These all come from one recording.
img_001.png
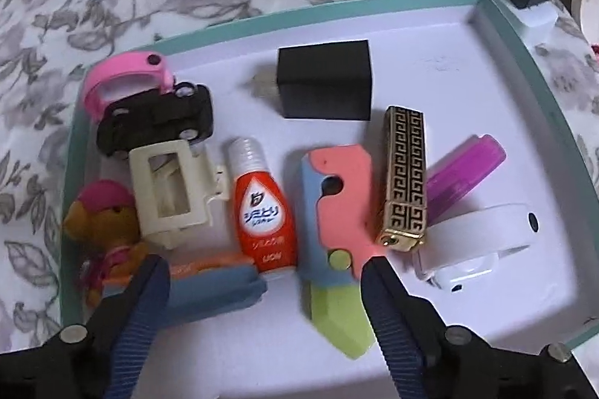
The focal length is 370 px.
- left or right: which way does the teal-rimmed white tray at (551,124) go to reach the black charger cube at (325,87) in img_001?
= left
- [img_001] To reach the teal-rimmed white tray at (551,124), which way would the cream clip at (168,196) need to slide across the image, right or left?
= right
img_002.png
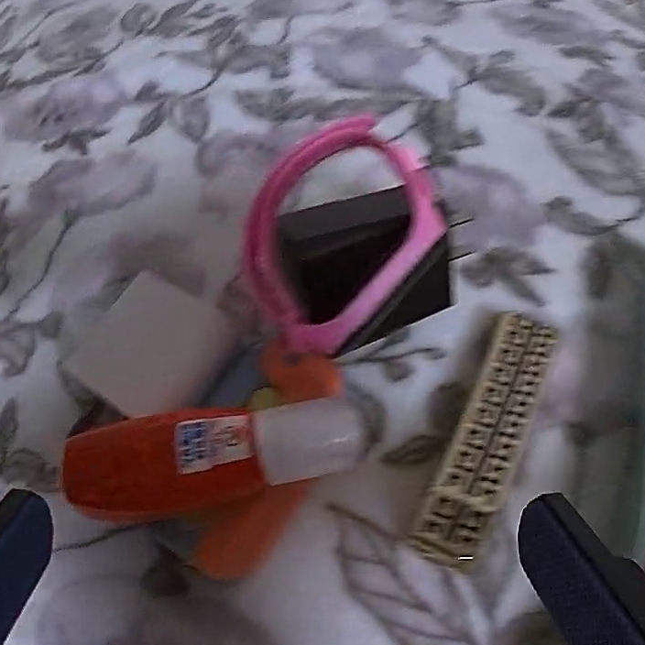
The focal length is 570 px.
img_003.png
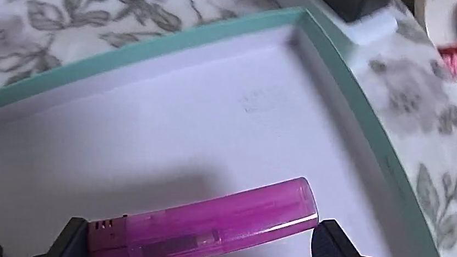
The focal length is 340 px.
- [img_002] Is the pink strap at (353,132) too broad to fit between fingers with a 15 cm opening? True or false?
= False.
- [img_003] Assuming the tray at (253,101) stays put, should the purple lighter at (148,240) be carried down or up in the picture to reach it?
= up
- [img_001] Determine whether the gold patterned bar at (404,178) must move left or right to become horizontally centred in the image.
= left
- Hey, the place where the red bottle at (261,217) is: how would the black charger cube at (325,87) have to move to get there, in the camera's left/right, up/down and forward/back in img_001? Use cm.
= 3.4 left / 6.6 down / 1.2 back
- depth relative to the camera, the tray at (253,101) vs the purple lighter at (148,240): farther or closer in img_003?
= farther
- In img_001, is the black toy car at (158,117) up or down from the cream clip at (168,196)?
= up
